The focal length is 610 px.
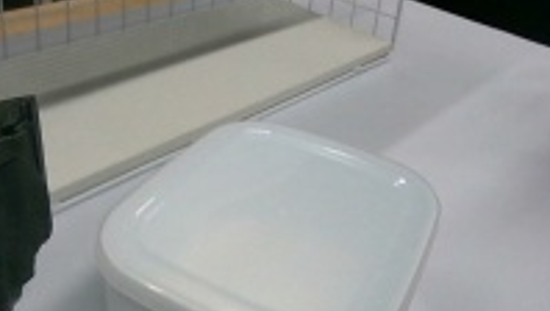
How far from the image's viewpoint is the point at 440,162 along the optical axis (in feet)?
1.336

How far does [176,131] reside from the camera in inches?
15.00

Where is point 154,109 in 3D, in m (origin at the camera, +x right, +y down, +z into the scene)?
(-0.079, -0.031, 0.399)

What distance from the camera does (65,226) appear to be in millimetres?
319

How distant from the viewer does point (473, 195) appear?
378 millimetres

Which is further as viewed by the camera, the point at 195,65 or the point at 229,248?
the point at 195,65

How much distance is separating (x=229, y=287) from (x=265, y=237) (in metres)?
0.030

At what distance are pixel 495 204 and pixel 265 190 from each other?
0.182 meters

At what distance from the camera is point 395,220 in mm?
248

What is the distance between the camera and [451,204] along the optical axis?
0.368 meters

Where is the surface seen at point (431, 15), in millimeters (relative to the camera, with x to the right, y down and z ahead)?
(177, -158, 665)

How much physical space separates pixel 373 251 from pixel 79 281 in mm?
142

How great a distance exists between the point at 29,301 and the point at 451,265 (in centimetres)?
20.8

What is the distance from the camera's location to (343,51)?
51.5 centimetres

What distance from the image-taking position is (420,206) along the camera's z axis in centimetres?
25.6

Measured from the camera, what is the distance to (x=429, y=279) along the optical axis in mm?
314

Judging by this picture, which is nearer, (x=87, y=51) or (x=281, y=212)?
(x=281, y=212)

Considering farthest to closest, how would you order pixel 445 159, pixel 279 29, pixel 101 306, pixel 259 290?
pixel 279 29 > pixel 445 159 > pixel 101 306 > pixel 259 290

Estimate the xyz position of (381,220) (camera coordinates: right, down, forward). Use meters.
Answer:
(0.044, 0.026, 0.248)

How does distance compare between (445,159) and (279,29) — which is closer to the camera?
(445,159)

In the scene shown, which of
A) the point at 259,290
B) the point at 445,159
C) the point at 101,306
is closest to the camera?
the point at 259,290

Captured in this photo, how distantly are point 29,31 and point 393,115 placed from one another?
319 millimetres

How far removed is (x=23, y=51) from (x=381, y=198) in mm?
351
